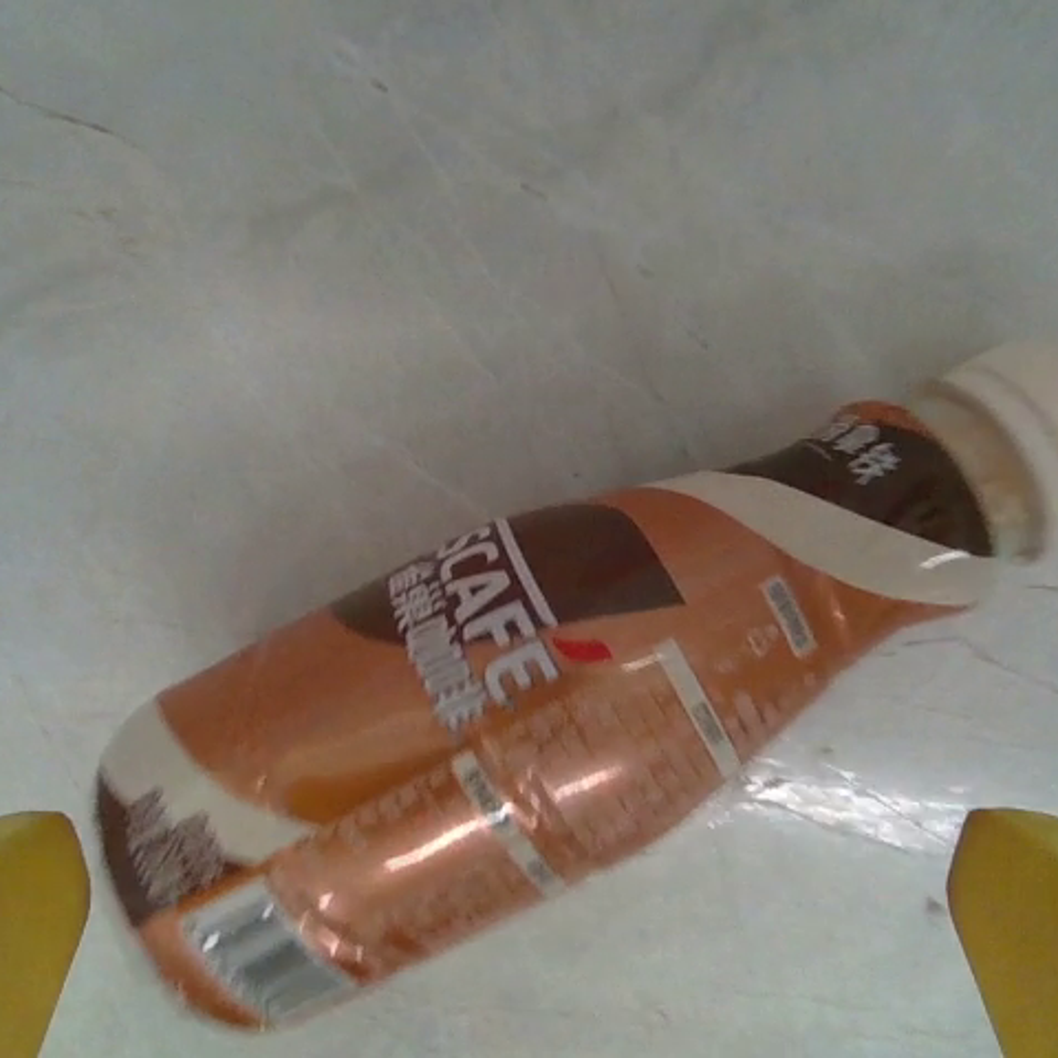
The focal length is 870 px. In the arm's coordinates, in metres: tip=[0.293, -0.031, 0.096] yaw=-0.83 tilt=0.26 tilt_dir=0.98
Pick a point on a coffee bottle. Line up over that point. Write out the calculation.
Coffee bottle: at (545, 706)
Spot straight below the gripper: (526, 762)
Gap right in the image ≈ 0.003 m
Gap up in the image ≈ 0.007 m
Image right, in the arm's axes = (cos(yaw), sin(yaw)) = (cos(-0.83), sin(-0.83)) = (0.675, -0.738)
Image up, in the arm's axes = (-sin(yaw), cos(yaw)) = (0.738, 0.675)
Move = gap right · image right + gap up · image up = 0.003 · (0.675, -0.738) + 0.007 · (0.738, 0.675) = (0.007, 0.003) m
New position = tip + move = (0.293, -0.031) + (0.007, 0.003) = (0.300, -0.028) m
Length of the move = √(0.007² + 0.003²) = 0.008 m
Lined up before moving (within 0.02 m)? 0.008 < 0.02, so yes
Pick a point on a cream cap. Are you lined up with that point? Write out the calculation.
Cream cap: at (1032, 430)
Spot straight below the gripper: (526, 762)
Gap right in the image ≈ 0.076 m
Gap up in the image ≈ 0.042 m
Image right, in the arm's axes = (cos(yaw), sin(yaw)) = (cos(-0.83), sin(-0.83)) = (0.675, -0.738)
Image up, in the arm's axes = (-sin(yaw), cos(yaw)) = (0.738, 0.675)
Move = gap right · image right + gap up · image up = 0.076 · (0.675, -0.738) + 0.042 · (0.738, 0.675) = (0.082, -0.028) m
New position = tip + move = (0.293, -0.031) + (0.082, -0.028) = (0.375, -0.059) m
Length of the move = √(0.082² + (-0.028)²) = 0.087 m
Lined up (within 0.02 m)? 0.087 ≥ 0.02, so no
